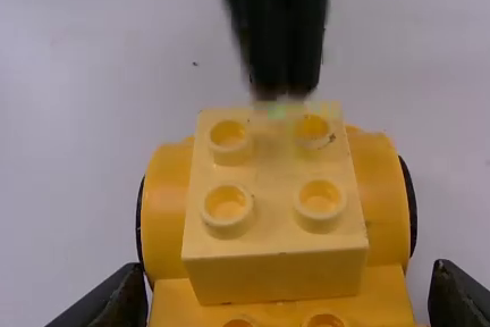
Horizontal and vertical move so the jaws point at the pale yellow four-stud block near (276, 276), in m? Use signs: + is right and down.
(-0.003, -0.014)
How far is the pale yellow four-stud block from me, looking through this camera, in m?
0.078
